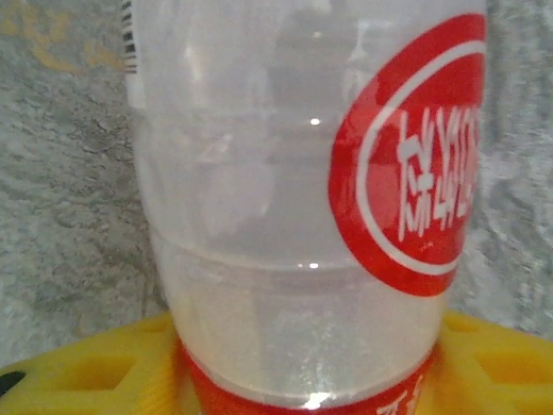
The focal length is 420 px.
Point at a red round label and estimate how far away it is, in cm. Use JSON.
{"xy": [378, 226], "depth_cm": 5.8}
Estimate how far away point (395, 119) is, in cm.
5.7
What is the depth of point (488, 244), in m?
0.14
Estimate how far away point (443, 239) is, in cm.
6.4
